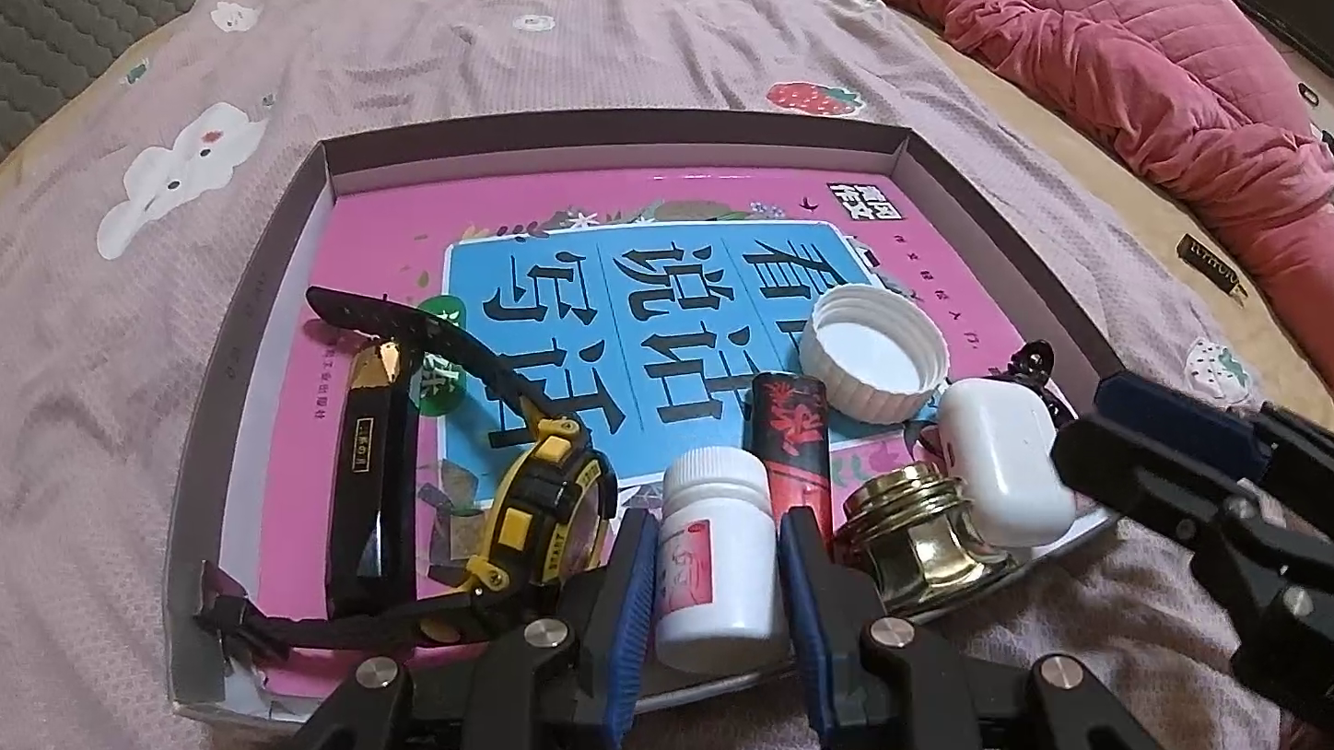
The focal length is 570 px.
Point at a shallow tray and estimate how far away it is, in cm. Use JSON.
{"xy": [989, 223], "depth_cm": 24.0}
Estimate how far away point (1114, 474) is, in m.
0.104
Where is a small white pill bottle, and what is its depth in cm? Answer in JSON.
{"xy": [717, 546], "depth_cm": 10.5}
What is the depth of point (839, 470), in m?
0.164
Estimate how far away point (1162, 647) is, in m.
0.146
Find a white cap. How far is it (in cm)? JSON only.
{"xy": [873, 353], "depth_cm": 18.5}
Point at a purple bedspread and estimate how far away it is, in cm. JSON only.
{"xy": [546, 12], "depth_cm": 38.5}
